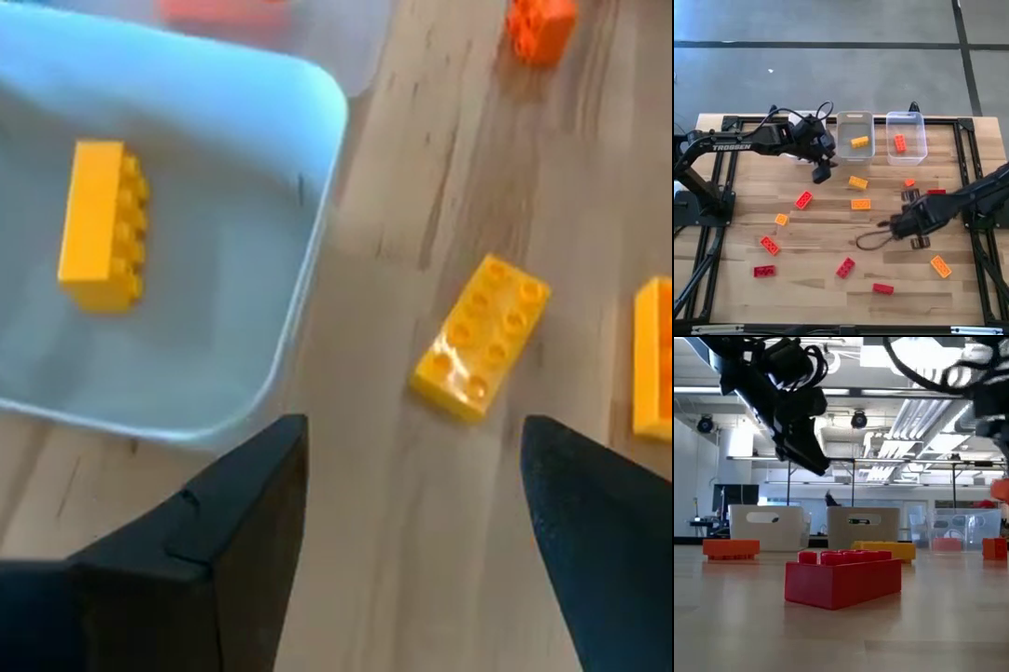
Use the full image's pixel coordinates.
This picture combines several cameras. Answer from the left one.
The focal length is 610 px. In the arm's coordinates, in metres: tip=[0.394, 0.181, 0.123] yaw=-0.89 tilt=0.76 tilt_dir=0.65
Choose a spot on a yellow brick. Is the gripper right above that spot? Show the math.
Yellow brick: pixel (104, 223)
Spot straight below the gripper: (389, 530)
Error right in the image: about -0.113 m
Error up in the image: about 0.113 m
Image right, in the arm's axes = (cos(yaw), sin(yaw)) = (cos(-0.89), sin(-0.89)) = (0.629, -0.777)
Image up, in the arm's axes = (-sin(yaw), cos(yaw)) = (0.777, 0.629)
Move = error right * image right + error up * image up = -0.113 * (0.629, -0.777) + 0.113 * (0.777, 0.629) = (0.017, 0.159) m
New position = tip + move = (0.394, 0.181) + (0.017, 0.159) = (0.411, 0.340) m
Length of the move = sqrt(0.017^2 + 0.159^2) = 0.160 m
Lined up (within 0.02 m)? 0.160 >= 0.02, so no
